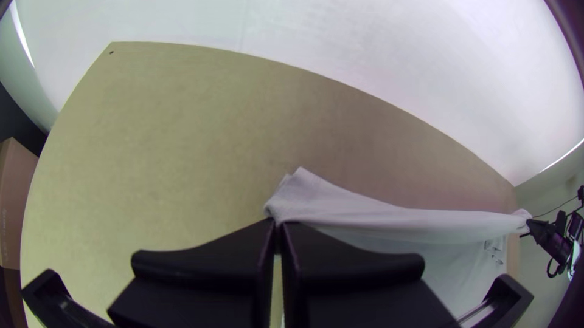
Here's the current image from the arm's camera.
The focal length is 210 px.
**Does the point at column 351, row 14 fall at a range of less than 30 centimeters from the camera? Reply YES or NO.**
YES

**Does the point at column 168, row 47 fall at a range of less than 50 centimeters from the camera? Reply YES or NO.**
YES

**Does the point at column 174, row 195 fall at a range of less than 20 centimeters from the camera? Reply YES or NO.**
YES

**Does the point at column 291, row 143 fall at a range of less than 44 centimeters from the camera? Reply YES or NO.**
YES

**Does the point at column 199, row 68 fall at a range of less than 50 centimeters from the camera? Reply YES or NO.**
YES

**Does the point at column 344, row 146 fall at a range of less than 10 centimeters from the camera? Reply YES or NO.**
NO

